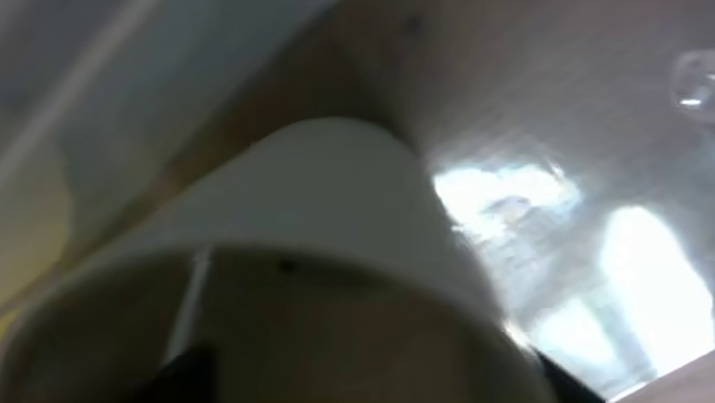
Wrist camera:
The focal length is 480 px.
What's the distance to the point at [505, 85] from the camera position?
About 5.0 inches.
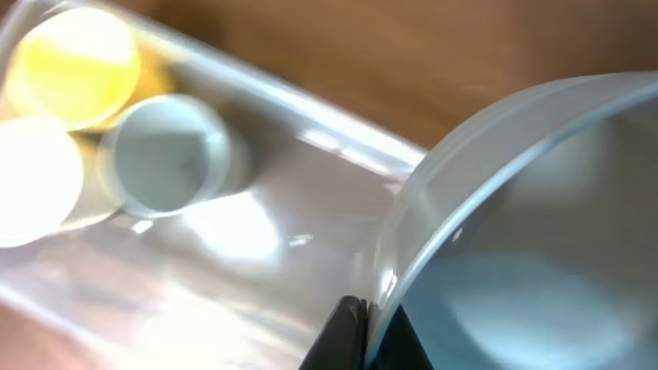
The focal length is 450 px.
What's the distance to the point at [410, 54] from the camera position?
About 14.3 inches.
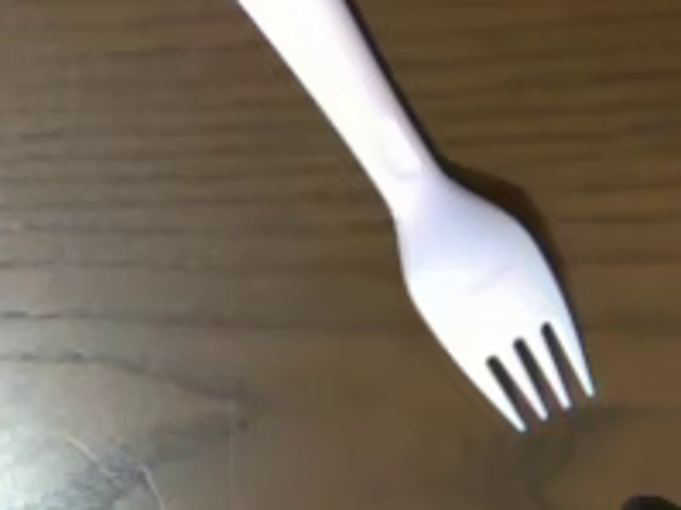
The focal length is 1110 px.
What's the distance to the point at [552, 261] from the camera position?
About 9.6 inches.
